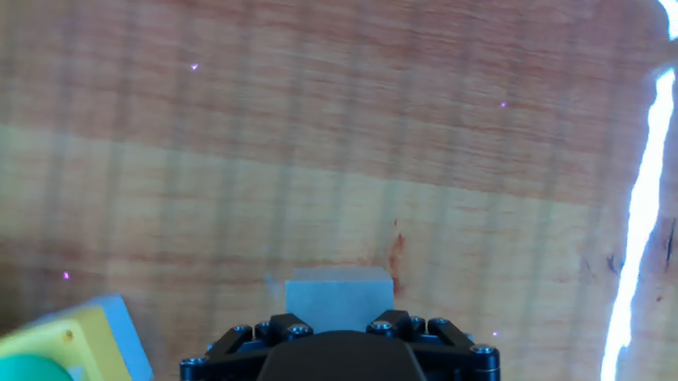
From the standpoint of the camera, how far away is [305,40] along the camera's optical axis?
34.9cm

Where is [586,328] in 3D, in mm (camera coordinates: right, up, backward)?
(191, -103, -377)

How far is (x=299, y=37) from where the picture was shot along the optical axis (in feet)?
1.14

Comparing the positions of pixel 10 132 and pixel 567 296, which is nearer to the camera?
pixel 10 132

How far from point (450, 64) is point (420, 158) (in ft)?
0.24

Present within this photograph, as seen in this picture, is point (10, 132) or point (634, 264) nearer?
point (10, 132)

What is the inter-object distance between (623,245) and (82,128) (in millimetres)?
415

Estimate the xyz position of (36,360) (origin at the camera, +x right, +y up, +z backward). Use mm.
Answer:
(-170, -91, -265)

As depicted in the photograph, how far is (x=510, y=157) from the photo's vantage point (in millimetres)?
365

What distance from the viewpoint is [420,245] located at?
0.36 m

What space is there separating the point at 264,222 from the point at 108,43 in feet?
0.55

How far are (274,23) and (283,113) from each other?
64mm

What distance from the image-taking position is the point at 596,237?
0.37 m

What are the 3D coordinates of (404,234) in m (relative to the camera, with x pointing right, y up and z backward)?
(0.046, -0.028, -0.363)

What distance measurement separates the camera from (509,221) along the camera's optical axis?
368mm

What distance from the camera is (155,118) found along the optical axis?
345 millimetres

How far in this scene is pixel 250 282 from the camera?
357mm

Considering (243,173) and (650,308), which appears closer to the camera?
(243,173)

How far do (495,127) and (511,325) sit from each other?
0.503 feet

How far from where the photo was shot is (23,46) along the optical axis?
336mm

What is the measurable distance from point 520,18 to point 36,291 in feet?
1.34
